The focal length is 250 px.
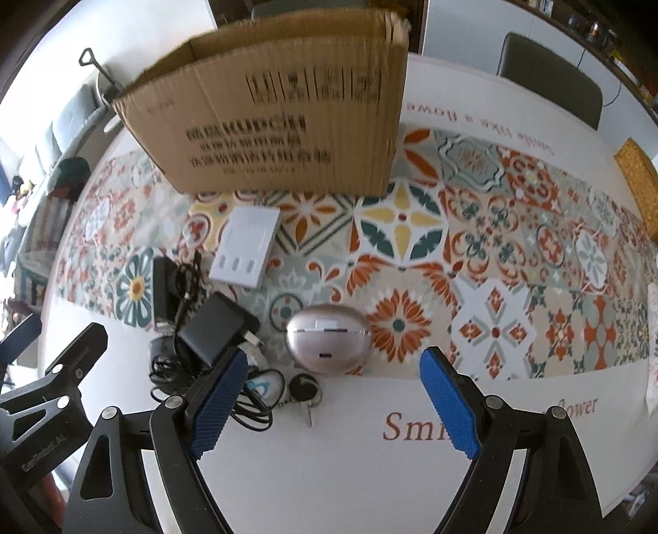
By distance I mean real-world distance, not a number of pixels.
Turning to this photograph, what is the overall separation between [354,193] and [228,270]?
0.13m

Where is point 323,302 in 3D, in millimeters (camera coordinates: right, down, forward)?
(-7, 16, 204)

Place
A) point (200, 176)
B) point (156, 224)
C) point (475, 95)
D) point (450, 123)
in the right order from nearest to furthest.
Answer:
point (200, 176) → point (156, 224) → point (450, 123) → point (475, 95)

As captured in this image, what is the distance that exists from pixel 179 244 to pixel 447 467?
333mm

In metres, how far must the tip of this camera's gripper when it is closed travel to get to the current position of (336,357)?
0.04

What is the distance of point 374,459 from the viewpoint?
16.3 centimetres

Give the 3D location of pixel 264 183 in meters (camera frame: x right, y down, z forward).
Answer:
(-0.065, -0.094, 0.221)

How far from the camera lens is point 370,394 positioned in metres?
0.18

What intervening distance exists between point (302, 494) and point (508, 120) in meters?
0.55

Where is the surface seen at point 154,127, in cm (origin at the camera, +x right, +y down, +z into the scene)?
(-14.8, -12.9, 14.1)

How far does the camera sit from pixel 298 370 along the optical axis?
18.9 centimetres

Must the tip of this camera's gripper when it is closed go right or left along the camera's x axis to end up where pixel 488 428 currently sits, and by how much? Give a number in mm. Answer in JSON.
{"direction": "right", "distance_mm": 46}

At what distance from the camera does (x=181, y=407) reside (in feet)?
0.21

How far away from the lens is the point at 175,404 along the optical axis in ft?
0.21

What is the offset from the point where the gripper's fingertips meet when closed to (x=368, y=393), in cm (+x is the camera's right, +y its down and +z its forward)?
(2.6, 4.8, 5.1)

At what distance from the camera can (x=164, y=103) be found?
0.12 meters

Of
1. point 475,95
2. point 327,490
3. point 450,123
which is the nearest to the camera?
point 327,490

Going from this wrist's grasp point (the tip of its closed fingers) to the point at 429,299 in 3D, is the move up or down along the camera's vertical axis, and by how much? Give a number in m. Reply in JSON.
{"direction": "up", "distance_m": 0.023}

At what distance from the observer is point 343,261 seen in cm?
21.4

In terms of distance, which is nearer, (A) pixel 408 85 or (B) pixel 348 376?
(B) pixel 348 376

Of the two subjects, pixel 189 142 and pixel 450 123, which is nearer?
pixel 189 142

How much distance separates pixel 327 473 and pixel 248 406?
3.36 inches

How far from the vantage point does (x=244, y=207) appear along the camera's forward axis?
0.22 metres

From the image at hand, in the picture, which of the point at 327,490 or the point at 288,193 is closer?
the point at 327,490

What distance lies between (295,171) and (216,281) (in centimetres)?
12.2

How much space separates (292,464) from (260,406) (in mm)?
66

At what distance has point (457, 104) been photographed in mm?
281
